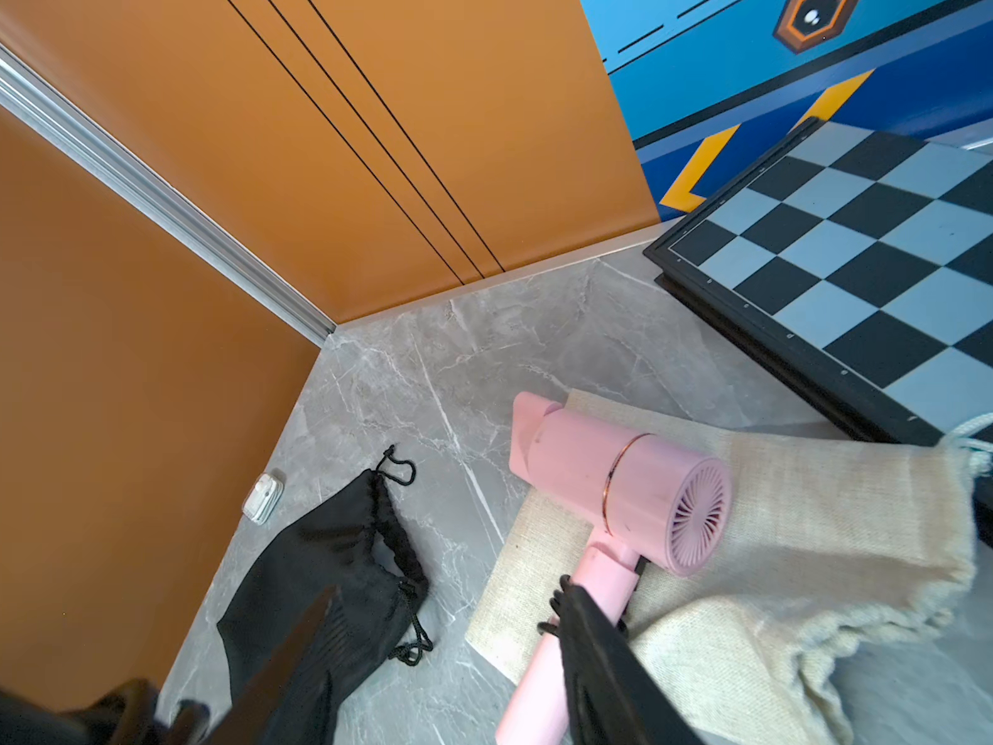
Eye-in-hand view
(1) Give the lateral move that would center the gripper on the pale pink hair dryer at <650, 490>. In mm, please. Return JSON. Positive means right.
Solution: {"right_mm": 108}
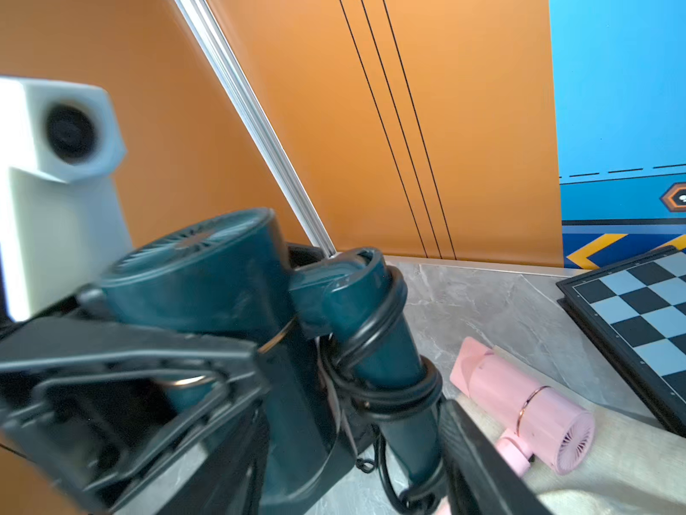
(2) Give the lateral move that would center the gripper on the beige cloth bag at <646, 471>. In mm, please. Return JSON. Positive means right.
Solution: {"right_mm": 277}
